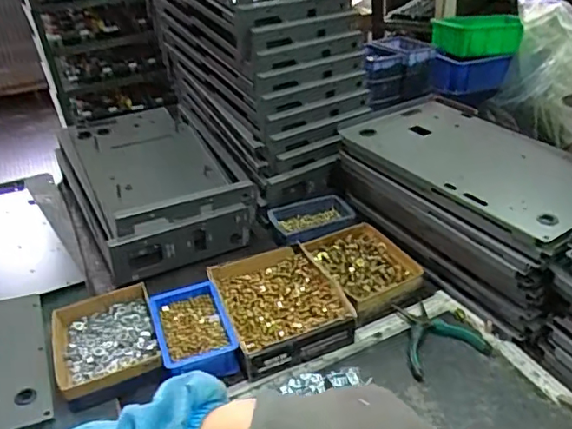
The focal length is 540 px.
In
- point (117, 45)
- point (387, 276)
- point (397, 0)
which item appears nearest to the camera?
point (387, 276)

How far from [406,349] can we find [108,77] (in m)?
1.385

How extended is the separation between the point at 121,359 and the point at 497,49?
3.784 feet

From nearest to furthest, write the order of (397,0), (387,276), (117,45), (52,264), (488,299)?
(488,299), (387,276), (52,264), (117,45), (397,0)

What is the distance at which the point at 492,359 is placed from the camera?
74.5cm

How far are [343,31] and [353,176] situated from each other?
27.0cm

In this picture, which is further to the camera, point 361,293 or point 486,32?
point 486,32

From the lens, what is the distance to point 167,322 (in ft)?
2.613

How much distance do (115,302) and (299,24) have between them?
1.844ft

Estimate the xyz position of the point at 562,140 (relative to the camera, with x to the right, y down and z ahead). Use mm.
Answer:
(657, -176, 1248)

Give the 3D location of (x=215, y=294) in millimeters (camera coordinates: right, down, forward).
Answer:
(-107, 122, 828)

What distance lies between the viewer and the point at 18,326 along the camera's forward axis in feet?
2.705

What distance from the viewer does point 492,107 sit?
54.43 inches

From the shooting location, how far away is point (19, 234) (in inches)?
42.54

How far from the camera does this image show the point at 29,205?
1165mm

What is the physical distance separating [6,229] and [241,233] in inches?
19.62

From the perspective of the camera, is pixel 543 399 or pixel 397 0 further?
pixel 397 0

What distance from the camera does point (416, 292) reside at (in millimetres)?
855

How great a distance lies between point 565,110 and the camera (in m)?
1.216

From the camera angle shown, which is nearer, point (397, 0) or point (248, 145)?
point (248, 145)

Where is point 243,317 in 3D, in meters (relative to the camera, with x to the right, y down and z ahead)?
(-0.064, 0.155, 0.817)

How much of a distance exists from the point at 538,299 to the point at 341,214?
1.223 ft

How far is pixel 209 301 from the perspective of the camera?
2.695 ft
